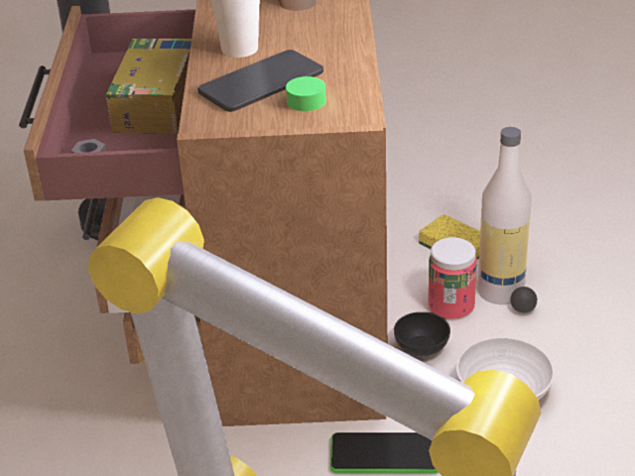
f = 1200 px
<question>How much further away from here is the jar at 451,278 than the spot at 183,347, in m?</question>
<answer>0.57 meters</answer>
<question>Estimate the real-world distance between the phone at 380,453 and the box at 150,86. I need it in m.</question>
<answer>0.60 meters</answer>
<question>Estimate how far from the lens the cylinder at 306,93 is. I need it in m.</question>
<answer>1.48 meters</answer>
